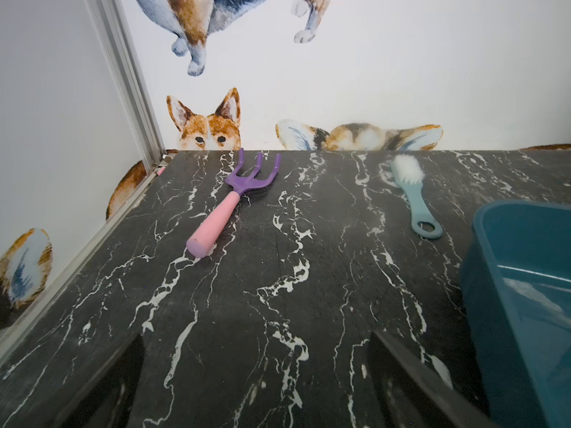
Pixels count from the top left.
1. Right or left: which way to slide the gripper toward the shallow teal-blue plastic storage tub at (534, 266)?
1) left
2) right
2
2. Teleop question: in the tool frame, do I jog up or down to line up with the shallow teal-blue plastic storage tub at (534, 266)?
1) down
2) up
1
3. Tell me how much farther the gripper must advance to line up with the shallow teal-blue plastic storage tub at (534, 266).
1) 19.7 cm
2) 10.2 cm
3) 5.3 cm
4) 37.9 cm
2
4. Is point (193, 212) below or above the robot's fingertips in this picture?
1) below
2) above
2
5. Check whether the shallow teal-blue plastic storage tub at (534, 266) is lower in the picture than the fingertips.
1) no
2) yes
1
